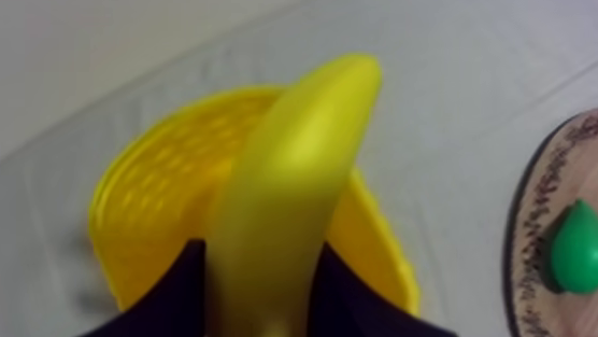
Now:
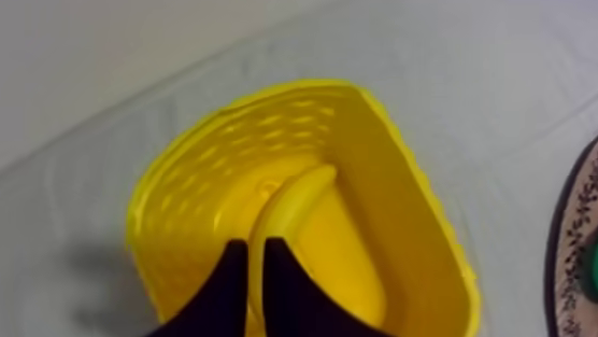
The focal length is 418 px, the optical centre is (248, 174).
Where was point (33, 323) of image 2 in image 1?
[18, 313]
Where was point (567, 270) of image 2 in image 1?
[524, 260]
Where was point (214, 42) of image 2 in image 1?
[177, 42]
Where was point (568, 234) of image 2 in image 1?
[525, 224]
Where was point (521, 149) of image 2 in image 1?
[478, 140]
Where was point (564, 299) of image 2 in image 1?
[521, 289]
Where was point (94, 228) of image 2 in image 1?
[69, 222]
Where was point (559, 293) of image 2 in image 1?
[517, 282]
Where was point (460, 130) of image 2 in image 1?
[416, 122]
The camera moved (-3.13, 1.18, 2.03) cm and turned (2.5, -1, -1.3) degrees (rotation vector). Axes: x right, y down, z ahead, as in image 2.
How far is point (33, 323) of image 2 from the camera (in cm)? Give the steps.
In image 1: (18, 313)
Lens distortion: too large to triangulate
Depth: about 39.3 cm
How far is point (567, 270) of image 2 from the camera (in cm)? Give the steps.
In image 1: (524, 260)
Lens distortion: too large to triangulate
Depth: about 28.4 cm
